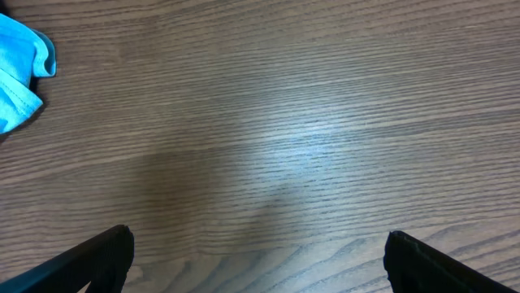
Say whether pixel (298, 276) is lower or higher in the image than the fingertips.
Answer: Lower.
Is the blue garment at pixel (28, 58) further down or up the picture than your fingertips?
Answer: Up.
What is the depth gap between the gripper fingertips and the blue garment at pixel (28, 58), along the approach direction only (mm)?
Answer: ~144 millimetres.
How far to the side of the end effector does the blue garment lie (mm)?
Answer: Left by 183 millimetres.
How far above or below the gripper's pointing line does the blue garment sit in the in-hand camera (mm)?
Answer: Up by 44 millimetres.
